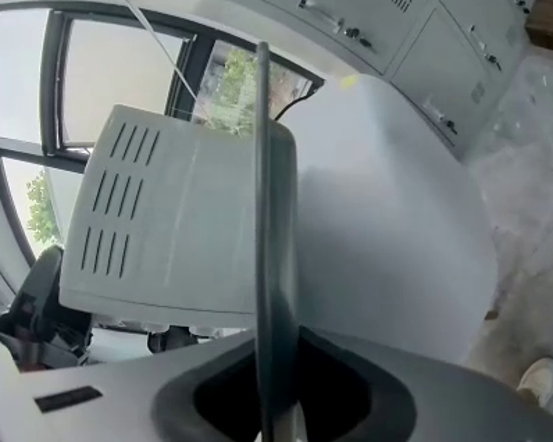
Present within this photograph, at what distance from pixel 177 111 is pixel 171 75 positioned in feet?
1.195

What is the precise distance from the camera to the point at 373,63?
415 millimetres

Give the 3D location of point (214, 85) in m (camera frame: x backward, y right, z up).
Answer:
(-1.109, -0.375, 0.805)

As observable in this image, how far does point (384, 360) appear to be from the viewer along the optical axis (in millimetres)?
67

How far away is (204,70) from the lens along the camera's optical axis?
934 millimetres

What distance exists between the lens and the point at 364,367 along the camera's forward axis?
6.4 centimetres

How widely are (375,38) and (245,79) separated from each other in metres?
1.003

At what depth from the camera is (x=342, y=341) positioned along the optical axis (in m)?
0.087

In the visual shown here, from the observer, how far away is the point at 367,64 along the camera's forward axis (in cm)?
41.8

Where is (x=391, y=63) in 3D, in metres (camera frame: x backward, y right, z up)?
(-0.418, 0.286, 0.407)

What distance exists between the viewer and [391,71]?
0.435m

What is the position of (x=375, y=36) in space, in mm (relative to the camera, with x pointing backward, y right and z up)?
(-369, 227, 438)

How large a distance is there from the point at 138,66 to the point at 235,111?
0.671m

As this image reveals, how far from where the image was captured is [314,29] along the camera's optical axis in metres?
0.358

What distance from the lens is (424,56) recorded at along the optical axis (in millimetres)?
406
